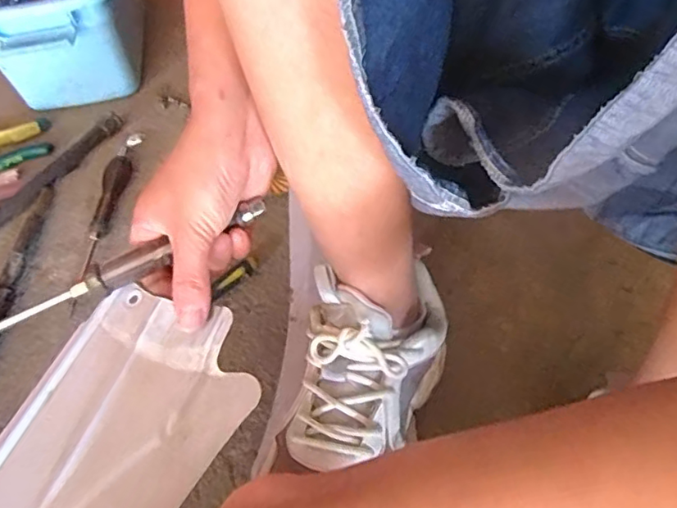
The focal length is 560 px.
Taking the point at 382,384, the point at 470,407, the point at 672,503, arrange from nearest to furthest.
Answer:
the point at 672,503 < the point at 382,384 < the point at 470,407

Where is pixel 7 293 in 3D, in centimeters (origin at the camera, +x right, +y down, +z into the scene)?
(-32.4, 3.7, 54.8)

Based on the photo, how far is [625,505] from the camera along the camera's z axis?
187mm

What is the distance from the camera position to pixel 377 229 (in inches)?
14.00

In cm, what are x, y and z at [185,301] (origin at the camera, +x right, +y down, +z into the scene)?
(-8.7, 2.6, 32.2)

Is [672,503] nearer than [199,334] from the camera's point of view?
Yes

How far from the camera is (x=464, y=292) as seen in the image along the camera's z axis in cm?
55.0

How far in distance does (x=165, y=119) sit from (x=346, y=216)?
0.441 m

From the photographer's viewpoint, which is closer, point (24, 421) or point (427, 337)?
point (24, 421)

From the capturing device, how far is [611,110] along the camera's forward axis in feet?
0.703

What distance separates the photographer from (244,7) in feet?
0.785

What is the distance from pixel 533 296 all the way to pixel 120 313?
37.6 centimetres

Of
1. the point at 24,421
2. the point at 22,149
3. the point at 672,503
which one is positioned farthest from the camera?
the point at 22,149

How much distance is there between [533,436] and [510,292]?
342 mm

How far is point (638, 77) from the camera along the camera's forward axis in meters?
0.199

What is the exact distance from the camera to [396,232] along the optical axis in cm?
36.9

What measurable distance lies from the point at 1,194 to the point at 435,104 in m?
0.546

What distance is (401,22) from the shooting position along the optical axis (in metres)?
0.228

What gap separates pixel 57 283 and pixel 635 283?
1.876 feet

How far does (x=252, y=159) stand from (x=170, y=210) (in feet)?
0.184

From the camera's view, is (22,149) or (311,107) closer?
(311,107)

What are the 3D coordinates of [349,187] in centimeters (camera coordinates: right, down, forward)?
(0.6, -4.0, 32.5)

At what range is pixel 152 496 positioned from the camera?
0.943 ft
